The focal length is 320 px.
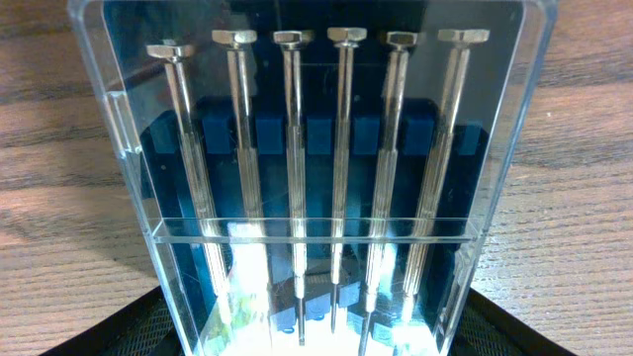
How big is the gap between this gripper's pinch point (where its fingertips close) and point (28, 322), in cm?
9.7

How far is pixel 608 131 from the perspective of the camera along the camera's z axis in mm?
73

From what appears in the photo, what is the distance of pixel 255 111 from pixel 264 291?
47 mm

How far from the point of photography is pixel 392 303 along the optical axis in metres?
0.084

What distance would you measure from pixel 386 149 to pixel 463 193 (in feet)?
0.070

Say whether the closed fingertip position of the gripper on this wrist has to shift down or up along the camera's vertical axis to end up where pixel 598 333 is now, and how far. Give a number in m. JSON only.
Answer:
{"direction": "down", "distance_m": 0.020}

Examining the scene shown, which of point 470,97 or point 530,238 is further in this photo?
point 530,238

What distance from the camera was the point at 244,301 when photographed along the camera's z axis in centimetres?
8.5

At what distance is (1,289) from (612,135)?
0.172 metres

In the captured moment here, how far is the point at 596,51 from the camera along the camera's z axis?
64 mm

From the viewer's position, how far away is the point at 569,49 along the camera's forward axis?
6.4cm

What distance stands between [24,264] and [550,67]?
144 millimetres

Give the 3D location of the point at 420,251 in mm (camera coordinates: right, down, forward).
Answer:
(24, 18, 77)

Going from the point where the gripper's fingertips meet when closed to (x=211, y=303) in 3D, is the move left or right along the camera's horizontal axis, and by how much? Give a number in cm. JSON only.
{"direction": "left", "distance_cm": 2.8}

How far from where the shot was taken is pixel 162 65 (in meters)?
0.061

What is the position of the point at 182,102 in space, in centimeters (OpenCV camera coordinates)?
(-2.6, -1.5, 6.2)

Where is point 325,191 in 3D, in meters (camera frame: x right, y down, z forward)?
(0.002, 0.003, 0.070)

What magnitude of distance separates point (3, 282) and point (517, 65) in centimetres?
14.9

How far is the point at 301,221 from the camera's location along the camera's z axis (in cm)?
7.2

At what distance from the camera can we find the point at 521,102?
2.66 inches

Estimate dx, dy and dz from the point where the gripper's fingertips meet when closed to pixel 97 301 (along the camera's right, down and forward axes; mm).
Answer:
(-69, 5, 5)

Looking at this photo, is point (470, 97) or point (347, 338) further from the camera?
point (347, 338)

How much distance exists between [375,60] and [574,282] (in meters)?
0.094

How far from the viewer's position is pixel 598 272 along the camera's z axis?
0.311ft
